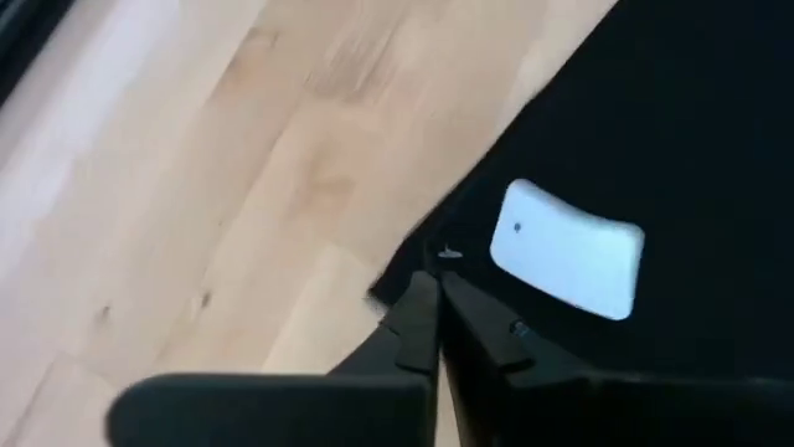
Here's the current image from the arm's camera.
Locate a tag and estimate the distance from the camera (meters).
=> [568, 248], 0.176 m
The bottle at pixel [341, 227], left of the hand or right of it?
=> There isn't a bottle in this view.
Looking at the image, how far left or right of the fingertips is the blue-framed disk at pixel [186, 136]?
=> I can't see the blue-framed disk here.
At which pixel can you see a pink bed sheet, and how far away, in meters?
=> I don't see the pink bed sheet anywhere in the frame.
